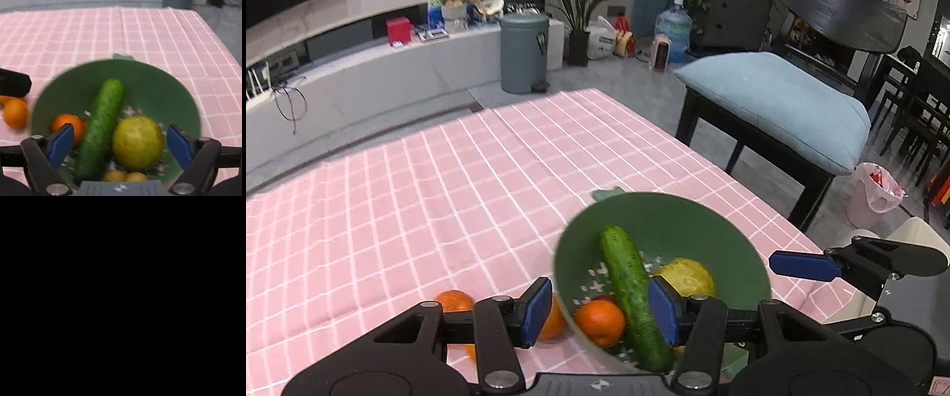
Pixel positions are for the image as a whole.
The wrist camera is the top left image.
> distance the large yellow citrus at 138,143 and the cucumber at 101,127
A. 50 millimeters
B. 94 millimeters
A.
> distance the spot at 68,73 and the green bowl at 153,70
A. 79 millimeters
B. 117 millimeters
B.
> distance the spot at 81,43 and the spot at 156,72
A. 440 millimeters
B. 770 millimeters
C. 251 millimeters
C.
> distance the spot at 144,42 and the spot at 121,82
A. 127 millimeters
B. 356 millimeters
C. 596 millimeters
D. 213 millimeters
D.
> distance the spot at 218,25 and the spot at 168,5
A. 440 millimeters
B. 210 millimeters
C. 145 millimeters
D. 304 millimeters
A.
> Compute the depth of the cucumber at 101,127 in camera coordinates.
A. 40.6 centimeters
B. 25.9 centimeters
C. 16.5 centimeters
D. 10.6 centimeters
B.
